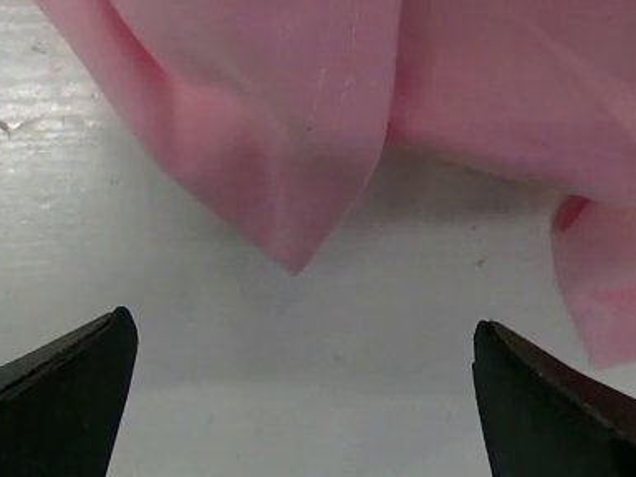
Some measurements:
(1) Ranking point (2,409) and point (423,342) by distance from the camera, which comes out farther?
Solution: point (423,342)
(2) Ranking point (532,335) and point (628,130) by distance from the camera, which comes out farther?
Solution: point (532,335)
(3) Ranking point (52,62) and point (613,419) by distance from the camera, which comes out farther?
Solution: point (52,62)
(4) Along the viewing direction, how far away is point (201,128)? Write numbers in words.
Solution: one hundred sixty-six millimetres
